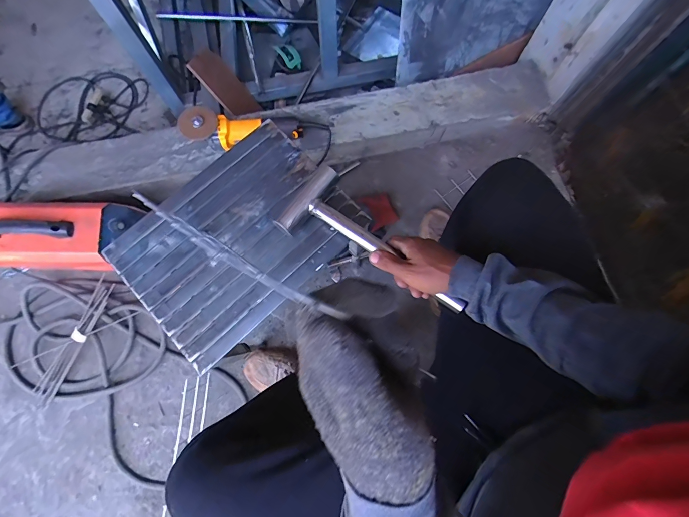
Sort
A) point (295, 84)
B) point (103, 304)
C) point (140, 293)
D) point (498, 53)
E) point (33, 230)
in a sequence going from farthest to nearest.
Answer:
point (295, 84)
point (498, 53)
point (103, 304)
point (33, 230)
point (140, 293)

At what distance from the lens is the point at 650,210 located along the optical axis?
745mm

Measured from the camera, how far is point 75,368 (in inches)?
34.00

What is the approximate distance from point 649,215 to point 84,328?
1347 millimetres

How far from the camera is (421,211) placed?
3.151ft

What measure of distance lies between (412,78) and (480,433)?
0.969 m

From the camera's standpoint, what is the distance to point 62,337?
883 mm

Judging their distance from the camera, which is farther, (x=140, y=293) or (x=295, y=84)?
(x=295, y=84)

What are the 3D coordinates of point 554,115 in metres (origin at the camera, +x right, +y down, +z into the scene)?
(0.589, -0.401, 0.967)

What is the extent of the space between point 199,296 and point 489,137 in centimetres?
86.9

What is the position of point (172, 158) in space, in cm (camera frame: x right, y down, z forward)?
(-44.8, -26.2, 89.7)

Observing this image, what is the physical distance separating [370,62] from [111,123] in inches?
41.27

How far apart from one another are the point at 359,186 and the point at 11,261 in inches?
33.77

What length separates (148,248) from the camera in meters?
0.546

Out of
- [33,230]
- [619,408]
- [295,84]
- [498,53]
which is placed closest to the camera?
[619,408]

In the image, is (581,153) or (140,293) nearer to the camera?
(140,293)

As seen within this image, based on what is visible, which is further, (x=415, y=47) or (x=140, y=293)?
(x=415, y=47)

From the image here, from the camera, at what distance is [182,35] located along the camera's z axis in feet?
4.399

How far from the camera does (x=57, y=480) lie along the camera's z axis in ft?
2.736

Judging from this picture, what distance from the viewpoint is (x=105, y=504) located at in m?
0.829

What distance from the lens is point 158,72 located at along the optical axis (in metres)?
1.008

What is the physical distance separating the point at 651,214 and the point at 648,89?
29.1 centimetres

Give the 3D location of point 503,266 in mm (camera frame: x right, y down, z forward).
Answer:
(188, 9, 405)
